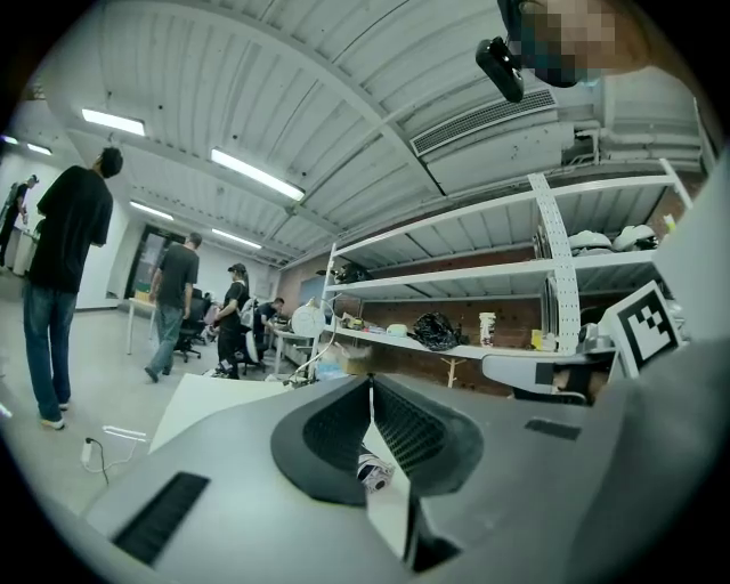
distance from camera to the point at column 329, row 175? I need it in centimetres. approx. 200 centimetres
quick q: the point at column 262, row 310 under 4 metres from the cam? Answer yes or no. yes
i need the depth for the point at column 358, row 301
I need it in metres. approx. 2.43 metres
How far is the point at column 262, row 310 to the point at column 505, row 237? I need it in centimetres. approx. 356 centimetres
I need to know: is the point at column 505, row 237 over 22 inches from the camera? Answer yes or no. yes
